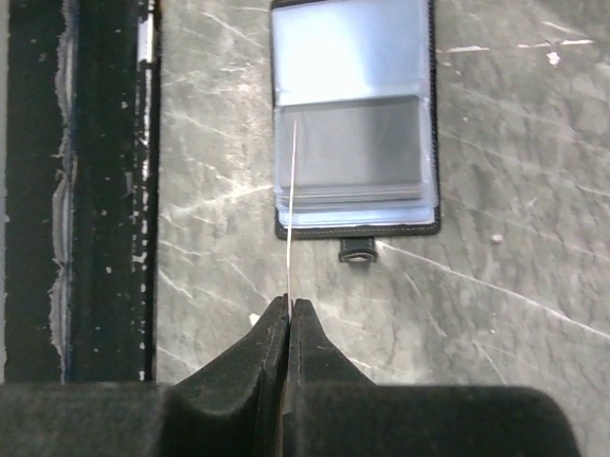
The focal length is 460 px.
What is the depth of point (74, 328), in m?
0.332
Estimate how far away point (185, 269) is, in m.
0.316
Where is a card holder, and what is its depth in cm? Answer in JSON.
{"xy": [355, 111], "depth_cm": 27.9}
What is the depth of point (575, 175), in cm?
26.8
